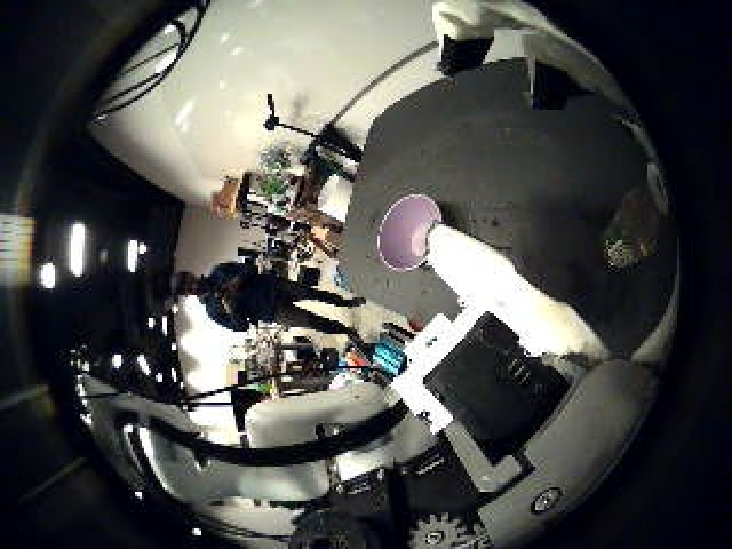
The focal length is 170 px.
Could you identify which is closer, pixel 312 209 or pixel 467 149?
pixel 467 149

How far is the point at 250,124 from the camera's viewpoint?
2.868 ft

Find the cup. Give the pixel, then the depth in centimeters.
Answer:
[408, 229], 45.9 centimeters

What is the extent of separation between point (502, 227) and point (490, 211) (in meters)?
0.044

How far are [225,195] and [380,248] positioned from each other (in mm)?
2288

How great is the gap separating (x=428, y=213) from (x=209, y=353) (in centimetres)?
606.1

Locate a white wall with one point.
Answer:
(298, 92)

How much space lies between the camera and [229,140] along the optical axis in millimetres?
1037

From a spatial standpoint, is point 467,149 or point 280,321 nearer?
point 467,149

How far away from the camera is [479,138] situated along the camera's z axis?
324 mm

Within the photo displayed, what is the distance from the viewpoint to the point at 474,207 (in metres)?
0.336

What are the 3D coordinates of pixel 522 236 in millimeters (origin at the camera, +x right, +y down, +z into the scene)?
(289, -62, 251)

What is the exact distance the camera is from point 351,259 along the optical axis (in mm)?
696

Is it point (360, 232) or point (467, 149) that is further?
point (360, 232)

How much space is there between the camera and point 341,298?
76.16 inches

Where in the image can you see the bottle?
(632, 229)

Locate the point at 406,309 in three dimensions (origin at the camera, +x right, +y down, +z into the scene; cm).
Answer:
(11.0, 10.3, 45.1)

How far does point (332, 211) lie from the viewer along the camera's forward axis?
1.236 m

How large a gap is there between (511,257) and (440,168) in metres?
0.301

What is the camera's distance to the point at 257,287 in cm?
129.3
